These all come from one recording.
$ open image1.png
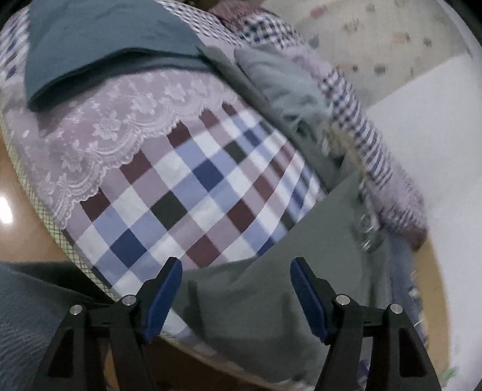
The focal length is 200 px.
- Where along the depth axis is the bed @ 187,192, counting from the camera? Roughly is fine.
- 16 cm
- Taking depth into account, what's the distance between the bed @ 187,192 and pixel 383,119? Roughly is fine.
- 155 cm
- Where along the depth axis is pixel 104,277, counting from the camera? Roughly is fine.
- 12 cm
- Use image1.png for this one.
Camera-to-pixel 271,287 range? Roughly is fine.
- 17 cm
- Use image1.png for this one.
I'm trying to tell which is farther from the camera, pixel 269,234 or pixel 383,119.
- Pixel 383,119
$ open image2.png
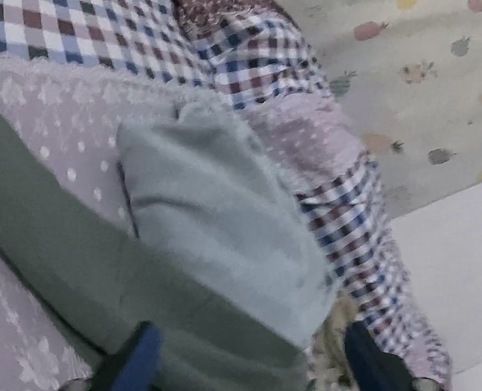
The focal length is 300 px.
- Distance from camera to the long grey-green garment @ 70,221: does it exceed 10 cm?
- Yes
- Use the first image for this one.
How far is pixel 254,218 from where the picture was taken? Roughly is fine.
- 19 cm
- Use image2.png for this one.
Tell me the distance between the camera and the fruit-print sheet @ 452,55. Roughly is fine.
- 93 cm
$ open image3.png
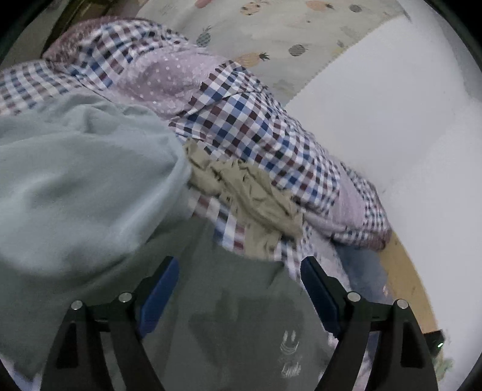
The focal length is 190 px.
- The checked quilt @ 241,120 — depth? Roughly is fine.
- 51 cm
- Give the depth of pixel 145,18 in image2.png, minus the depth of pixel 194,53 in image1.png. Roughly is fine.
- 21 cm
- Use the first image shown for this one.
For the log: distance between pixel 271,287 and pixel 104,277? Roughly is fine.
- 15 cm
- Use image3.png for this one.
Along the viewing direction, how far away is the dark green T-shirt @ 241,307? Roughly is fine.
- 26 cm
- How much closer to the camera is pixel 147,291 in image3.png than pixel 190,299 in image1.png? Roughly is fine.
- 7 cm
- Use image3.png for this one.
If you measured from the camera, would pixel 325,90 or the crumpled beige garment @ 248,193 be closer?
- The crumpled beige garment @ 248,193
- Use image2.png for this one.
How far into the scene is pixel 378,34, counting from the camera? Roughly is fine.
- 101 cm
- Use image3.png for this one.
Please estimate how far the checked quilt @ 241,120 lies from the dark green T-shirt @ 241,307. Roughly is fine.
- 47 cm
